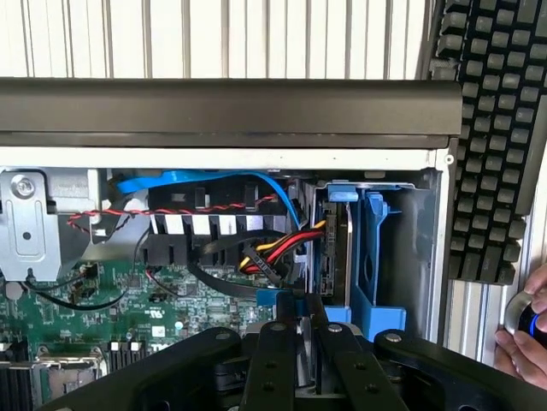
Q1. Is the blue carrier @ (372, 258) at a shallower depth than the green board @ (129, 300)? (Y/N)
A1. Y

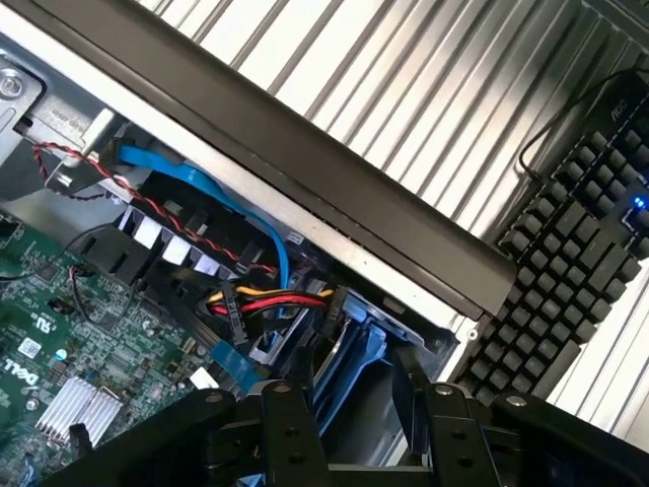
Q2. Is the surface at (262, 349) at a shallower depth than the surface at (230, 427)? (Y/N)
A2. N

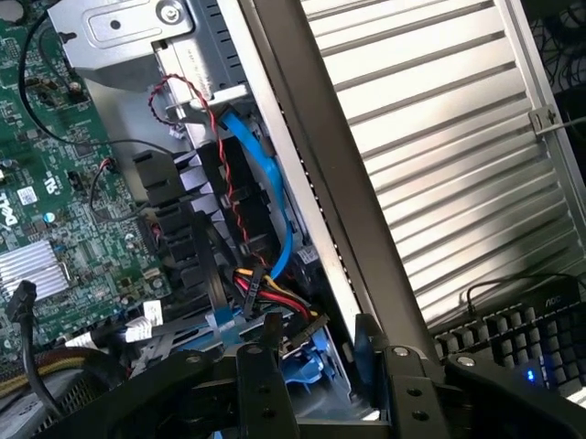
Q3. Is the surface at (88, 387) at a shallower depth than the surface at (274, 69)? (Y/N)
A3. N

